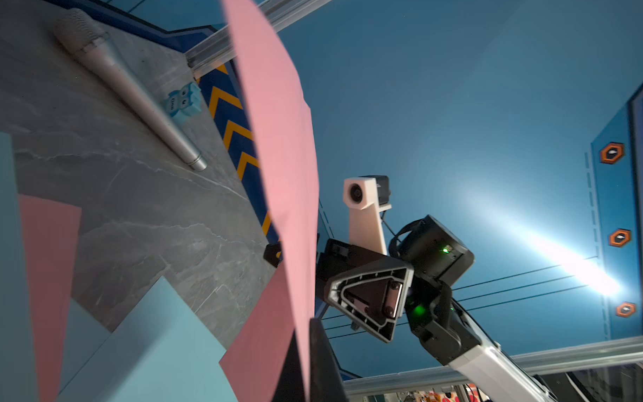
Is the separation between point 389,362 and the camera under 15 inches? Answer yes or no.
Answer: no
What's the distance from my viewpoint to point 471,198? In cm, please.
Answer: 59.1 centimetres
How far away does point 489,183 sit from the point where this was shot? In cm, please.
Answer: 57.6 centimetres
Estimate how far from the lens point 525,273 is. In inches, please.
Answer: 24.8 inches
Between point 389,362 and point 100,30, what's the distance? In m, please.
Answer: 0.973 metres
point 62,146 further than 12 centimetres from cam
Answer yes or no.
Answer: yes
